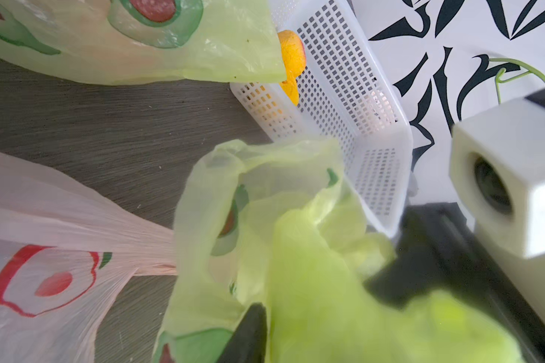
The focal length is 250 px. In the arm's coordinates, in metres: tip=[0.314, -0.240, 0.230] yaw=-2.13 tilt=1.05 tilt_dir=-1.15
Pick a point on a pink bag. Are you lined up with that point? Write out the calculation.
Pink bag: at (35, 270)
Spot straight below the gripper: (148, 288)
Gap right in the picture ≈ -0.079 m
Gap up in the picture ≈ 0.015 m
Picture right, in the arm's axes = (cos(yaw), sin(yaw)) = (cos(-2.13), sin(-2.13)) = (-0.531, -0.848)
Picture up, in the arm's axes = (-sin(yaw), cos(yaw)) = (0.848, -0.531)
Move = gap right × picture right + gap up × picture up = -0.079 × (-0.531, -0.848) + 0.015 × (0.848, -0.531) = (0.055, 0.059) m
New position = tip + move = (0.314, -0.240) + (0.055, 0.059) = (0.369, -0.181) m
Distance to move = √(0.055² + 0.059²) = 0.081 m
Lined up (within 0.02 m)? 0.081 ≥ 0.02, so no
